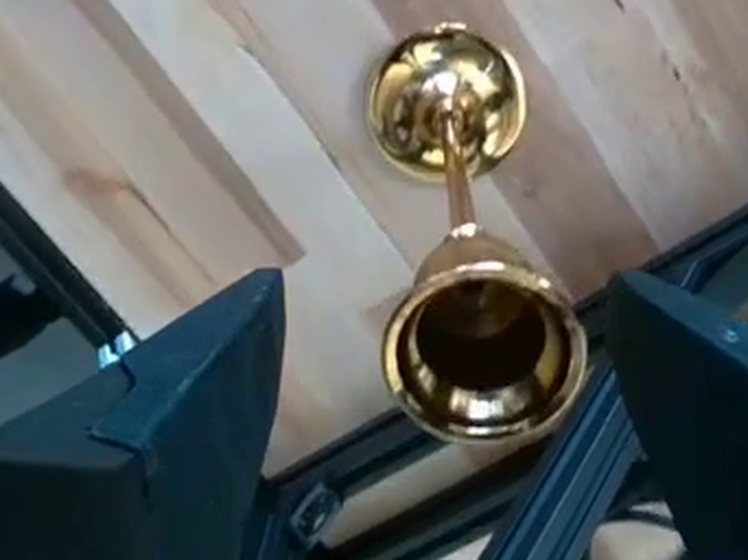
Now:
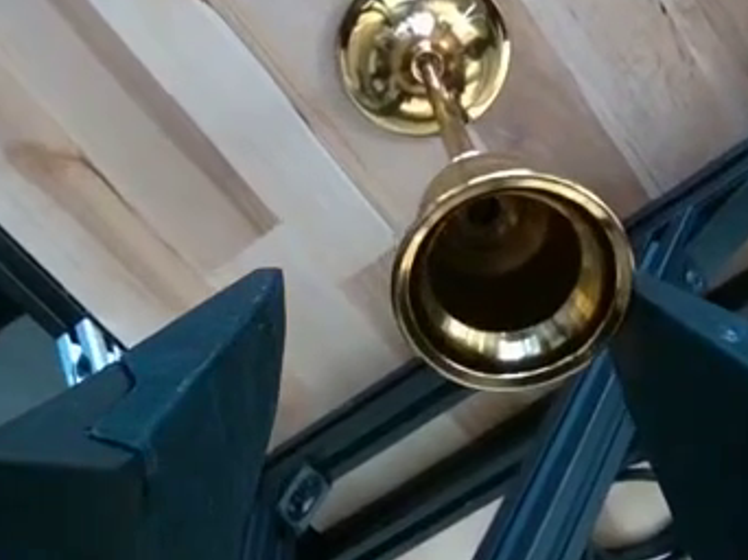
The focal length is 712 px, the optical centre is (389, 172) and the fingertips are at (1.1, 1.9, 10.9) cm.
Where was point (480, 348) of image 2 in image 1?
[453, 404]
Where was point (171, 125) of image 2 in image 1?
[212, 161]
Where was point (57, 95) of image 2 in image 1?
[112, 128]
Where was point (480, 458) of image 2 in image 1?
[483, 490]
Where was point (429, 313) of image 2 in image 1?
[413, 369]
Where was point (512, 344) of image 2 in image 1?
[481, 403]
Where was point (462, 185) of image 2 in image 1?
[449, 271]
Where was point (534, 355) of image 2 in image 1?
[498, 415]
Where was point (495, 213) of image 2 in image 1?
[478, 288]
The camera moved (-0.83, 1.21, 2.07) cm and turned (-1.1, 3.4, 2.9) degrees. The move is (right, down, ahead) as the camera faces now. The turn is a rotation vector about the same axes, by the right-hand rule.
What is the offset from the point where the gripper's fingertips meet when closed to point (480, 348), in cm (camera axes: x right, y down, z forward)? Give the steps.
Same point in image 1: (453, 404)
Lens distortion: small
Without the rotation = (453, 404) rotated by (1.1, -3.4, -2.9) degrees = (422, 386)
Shift in x = 422 - 480 = -58 px
Pixels from centre = 422 - 389 = 33 px
Depth = (focal length * move right - pixels from centre * move ahead) / shift = (712 * (-0.83) - 33 * 2.07) / (-58) = (-590.96 - 68.31) / (-58) = -659.27 / (-58) = 11.4 cm
Right of the camera = (x - centre x) * depth / focal length = (480 - 389) * 11.4 / 712 = 1.5 cm
Down from the camera = (y - centre y) * depth / focal length = (348 - 172) * 11.4 / 712 = 2.8 cm
Offset = (right, down, depth) - fingertips = (1.5, 2.8, 11.4) - (1.1, 1.9, 10.9) = (0.4, 0.9, 0.5) cm
Between the fingers? maybe
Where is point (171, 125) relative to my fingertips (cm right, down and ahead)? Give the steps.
Same point in image 1: (212, 161)
Lens distortion: small
Without the rotation = (212, 161) rotated by (1.1, -3.4, -2.9) degrees = (166, 157)
Shift in y = 157 - 125 = 32 px
Pixels from centre = 157 - 172 = -15 px
Depth = (focal length * move down - pixels from centre * move ahead) / shift = (712 * 1.21 - (-15) * 2.07) / 32 = (861.52 - (-31.05)) / 32 = 892.57 / 32 = 27.9 cm
Right of the camera = (x - centre x) * depth / focal length = (171 - 389) * 27.9 / 712 = -8.5 cm
Down from the camera = (y - centre y) * depth / focal length = (125 - 172) * 27.9 / 712 = -1.8 cm
Offset = (right, down, depth) - fingertips = (-8.5, -1.8, 27.9) - (1.1, 1.9, 10.9) = (-9.6, -3.7, 17.0) cm
Between the fingers? no
